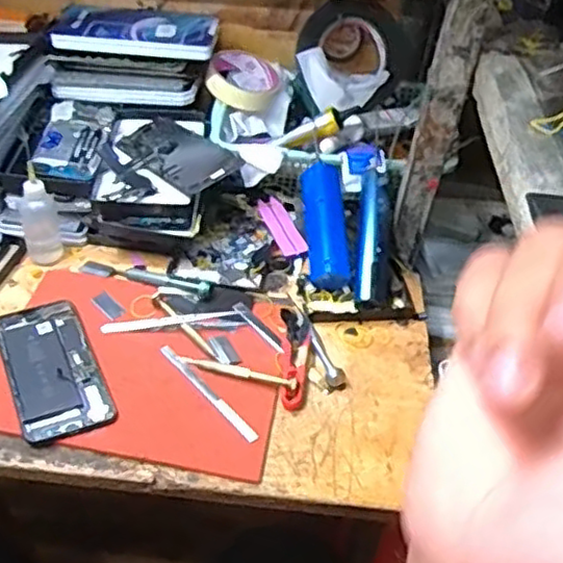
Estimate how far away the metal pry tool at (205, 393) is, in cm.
60.1
